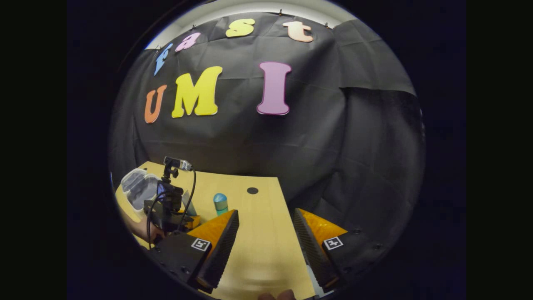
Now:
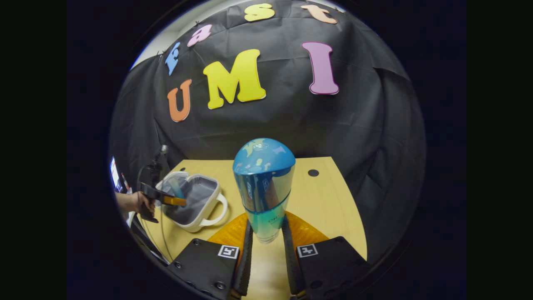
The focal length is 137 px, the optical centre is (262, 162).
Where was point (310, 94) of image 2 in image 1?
[257, 114]
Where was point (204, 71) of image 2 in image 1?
[176, 80]
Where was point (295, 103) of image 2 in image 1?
[244, 121]
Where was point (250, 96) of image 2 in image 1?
[204, 111]
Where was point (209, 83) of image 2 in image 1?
[177, 93]
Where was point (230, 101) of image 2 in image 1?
[189, 113]
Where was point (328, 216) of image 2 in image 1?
[256, 234]
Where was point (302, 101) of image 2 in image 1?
[248, 120]
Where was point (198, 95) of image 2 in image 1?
[167, 102]
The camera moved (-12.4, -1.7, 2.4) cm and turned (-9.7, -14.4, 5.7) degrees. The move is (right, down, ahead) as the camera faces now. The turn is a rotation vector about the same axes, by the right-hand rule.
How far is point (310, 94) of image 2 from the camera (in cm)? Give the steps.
In image 1: (257, 114)
Lens distortion: too large to triangulate
Depth ≈ 57.9 cm
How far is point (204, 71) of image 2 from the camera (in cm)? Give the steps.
In image 1: (176, 80)
Lens distortion: too large to triangulate
Depth ≈ 60.0 cm
